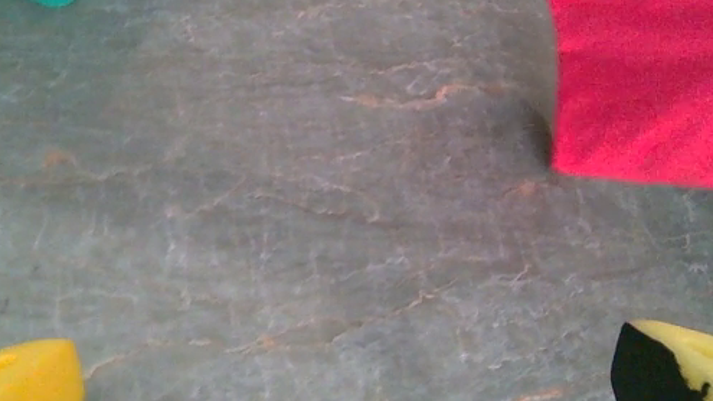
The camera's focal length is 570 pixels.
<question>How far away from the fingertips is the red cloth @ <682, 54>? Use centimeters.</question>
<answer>41.3</answer>
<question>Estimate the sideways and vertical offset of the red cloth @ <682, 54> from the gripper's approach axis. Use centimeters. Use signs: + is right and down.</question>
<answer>[24.4, 4.8]</answer>
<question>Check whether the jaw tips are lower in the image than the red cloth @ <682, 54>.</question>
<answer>yes</answer>
